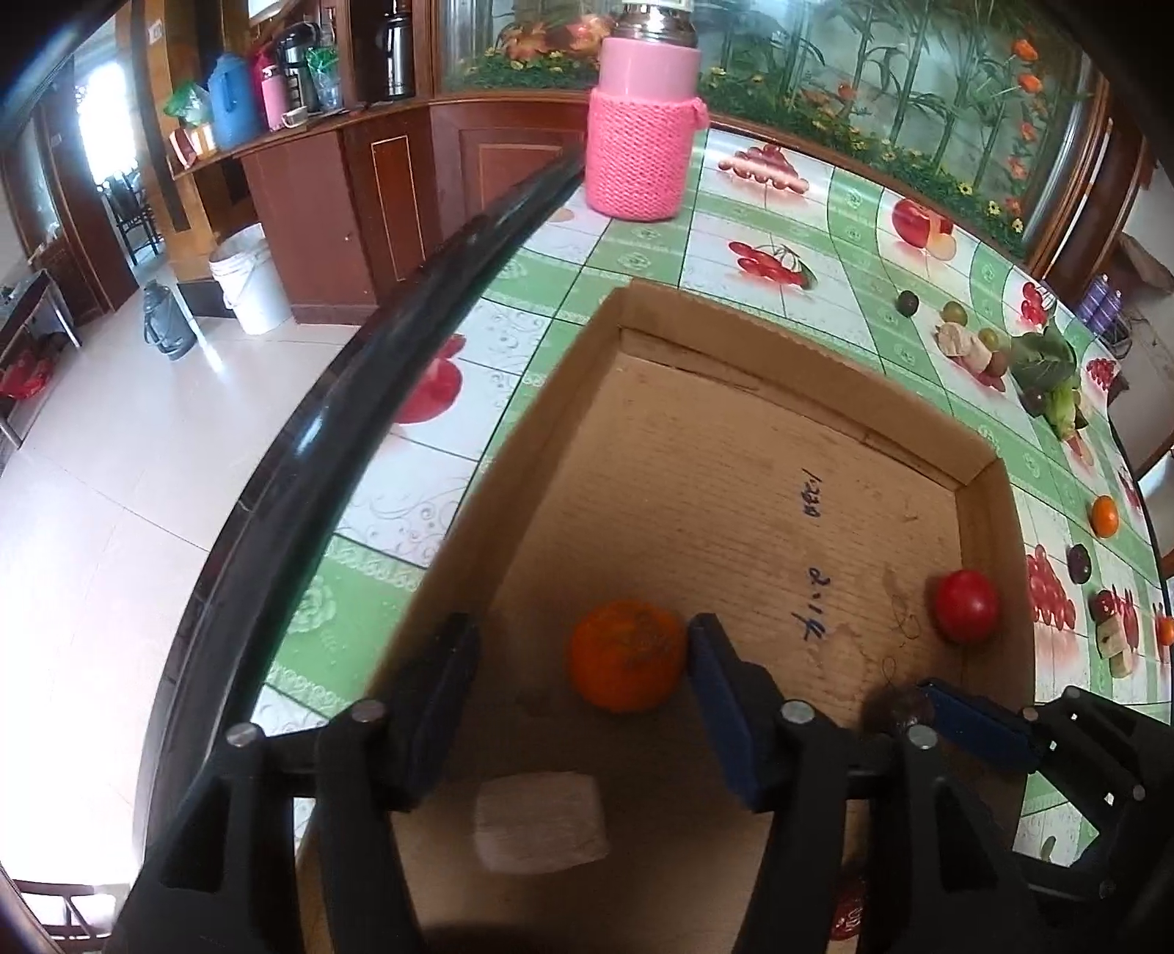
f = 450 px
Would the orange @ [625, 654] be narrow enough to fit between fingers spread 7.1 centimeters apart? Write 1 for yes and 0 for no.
1
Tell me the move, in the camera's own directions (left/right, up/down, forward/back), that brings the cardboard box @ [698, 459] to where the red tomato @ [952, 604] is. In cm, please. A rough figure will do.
10 right, then 6 down, then 4 back
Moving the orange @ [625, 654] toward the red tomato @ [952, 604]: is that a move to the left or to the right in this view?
right
